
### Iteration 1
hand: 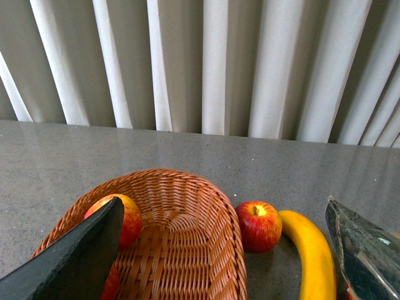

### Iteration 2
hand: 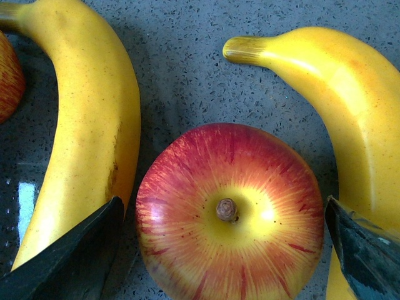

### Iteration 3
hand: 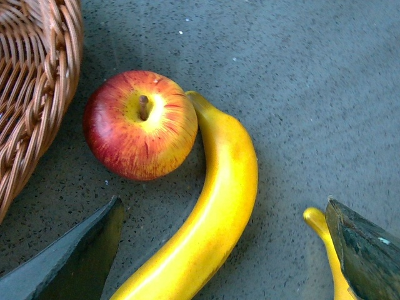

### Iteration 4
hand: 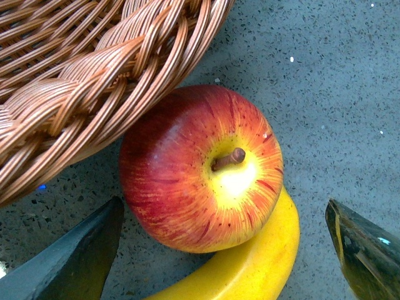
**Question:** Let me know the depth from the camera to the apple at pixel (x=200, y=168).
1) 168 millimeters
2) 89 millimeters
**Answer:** 2) 89 millimeters

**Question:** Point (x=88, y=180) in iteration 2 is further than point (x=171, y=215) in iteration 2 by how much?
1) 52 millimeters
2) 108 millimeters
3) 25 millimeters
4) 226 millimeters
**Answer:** 3) 25 millimeters

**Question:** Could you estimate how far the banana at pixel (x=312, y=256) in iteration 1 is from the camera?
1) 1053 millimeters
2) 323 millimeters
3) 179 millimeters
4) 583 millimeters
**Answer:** 2) 323 millimeters

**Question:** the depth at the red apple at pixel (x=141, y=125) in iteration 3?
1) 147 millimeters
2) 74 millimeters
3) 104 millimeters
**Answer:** 1) 147 millimeters

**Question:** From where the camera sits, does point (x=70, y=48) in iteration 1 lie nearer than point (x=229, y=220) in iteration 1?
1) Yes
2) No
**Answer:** 2) No

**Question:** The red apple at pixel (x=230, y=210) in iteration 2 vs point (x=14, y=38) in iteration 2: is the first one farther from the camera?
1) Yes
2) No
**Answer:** 2) No

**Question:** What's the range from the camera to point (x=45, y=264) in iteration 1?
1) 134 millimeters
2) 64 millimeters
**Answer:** 2) 64 millimeters

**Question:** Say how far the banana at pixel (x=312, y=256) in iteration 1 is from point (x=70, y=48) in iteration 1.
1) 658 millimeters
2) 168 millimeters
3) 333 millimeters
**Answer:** 1) 658 millimeters

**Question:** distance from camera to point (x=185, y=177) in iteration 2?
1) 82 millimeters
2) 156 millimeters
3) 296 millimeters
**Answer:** 1) 82 millimeters

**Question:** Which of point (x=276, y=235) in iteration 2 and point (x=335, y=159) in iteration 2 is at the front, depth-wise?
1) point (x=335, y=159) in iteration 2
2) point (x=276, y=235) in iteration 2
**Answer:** 2) point (x=276, y=235) in iteration 2

